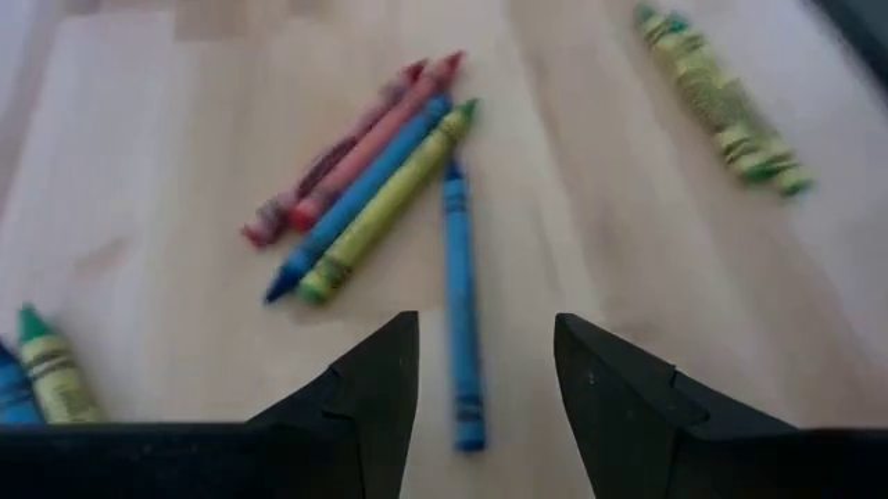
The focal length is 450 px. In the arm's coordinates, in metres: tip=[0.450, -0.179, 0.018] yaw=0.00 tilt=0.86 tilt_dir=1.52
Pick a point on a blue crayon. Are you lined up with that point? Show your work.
Blue crayon: pixel (461, 308)
Going straight down, the gripper lands at: (481, 350)
Gap right in the image ≈ -0.005 m
Gap up in the image ≈ 0.012 m
Image right, in the arm's axes = (cos(yaw), sin(yaw)) = (cos(0.00), sin(0.00)) = (1.000, 0.000)
Image up, in the arm's axes = (-sin(yaw), cos(yaw)) = (0.000, 1.000)
Move = gap right · image right + gap up · image up = -0.005 · (1.000, 0.000) + 0.012 · (0.000, 1.000) = (-0.005, 0.012) m
New position = tip + move = (0.450, -0.179) + (-0.005, 0.012) = (0.445, -0.167) m
Length of the move = √((-0.005)² + 0.012²) = 0.013 m
Lined up (within 0.02 m)? 0.013 < 0.02, so yes
